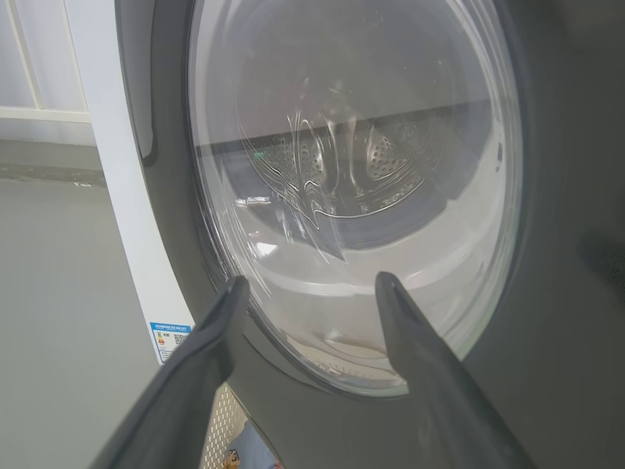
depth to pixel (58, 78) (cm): 105
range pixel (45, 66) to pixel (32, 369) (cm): 98
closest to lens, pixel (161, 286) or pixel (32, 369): pixel (161, 286)
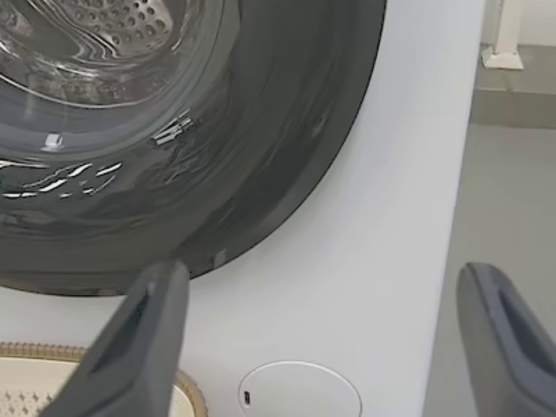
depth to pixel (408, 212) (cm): 46
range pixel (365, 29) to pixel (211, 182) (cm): 14
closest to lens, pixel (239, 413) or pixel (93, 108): pixel (93, 108)
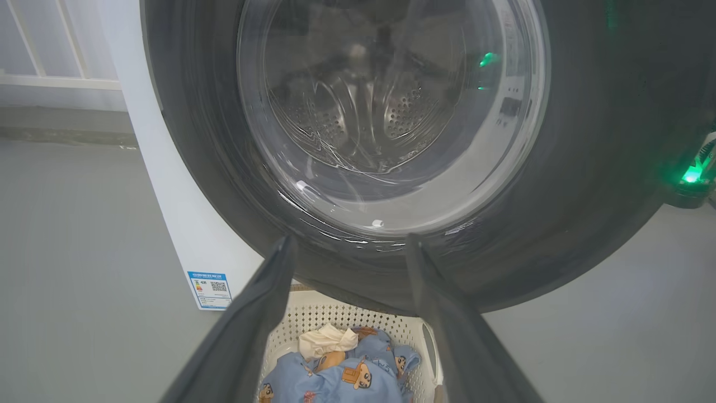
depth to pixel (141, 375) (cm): 45
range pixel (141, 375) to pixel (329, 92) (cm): 55
